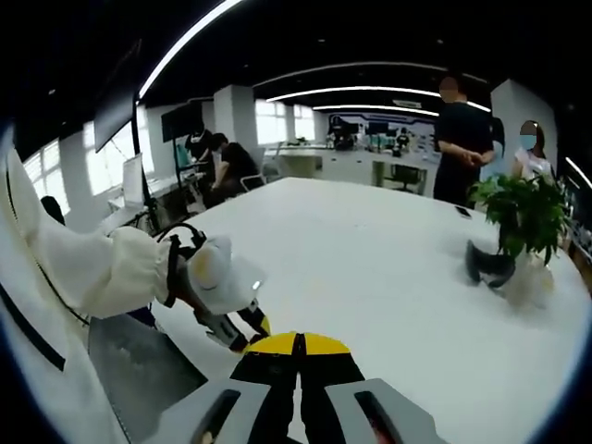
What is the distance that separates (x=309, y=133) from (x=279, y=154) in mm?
2272

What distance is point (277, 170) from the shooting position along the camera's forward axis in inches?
113.75

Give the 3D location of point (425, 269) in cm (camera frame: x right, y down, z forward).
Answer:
(32.7, 8.2, 41.7)

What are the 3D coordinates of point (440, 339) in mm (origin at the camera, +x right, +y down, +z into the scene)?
(261, 184, 247)

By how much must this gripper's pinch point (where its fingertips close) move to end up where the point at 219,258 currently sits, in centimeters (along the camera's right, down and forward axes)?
(-7.7, -3.8, 2.8)

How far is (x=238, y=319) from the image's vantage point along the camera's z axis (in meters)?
0.34

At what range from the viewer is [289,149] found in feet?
10.57

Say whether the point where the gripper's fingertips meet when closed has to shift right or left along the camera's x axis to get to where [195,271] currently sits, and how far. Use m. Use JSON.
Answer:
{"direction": "left", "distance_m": 0.102}

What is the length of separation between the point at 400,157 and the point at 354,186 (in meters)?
2.20

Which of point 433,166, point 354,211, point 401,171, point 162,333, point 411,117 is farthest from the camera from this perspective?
point 411,117

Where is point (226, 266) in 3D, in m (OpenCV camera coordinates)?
(-0.061, 0.025, 0.161)

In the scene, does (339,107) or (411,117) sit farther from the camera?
(339,107)

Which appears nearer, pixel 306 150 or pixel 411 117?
pixel 306 150

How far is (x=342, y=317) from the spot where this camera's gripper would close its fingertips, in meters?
0.23

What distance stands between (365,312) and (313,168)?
9.972 ft

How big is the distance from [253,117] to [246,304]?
432.7 centimetres

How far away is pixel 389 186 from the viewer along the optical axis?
3081 mm

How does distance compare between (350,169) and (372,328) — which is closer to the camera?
(372,328)

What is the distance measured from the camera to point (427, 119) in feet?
10.53

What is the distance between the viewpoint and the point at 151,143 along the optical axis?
2.61m

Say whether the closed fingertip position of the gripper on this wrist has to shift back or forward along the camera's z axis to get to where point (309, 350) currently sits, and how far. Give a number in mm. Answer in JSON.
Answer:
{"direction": "back", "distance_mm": 45}

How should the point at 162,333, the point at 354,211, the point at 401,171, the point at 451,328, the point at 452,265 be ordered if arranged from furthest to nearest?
the point at 401,171, the point at 354,211, the point at 452,265, the point at 162,333, the point at 451,328

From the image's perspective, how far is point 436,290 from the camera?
1.150 ft

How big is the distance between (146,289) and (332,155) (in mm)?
2838

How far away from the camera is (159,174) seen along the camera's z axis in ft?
9.59

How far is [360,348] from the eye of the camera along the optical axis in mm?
270

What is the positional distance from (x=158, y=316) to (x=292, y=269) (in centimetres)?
34.0
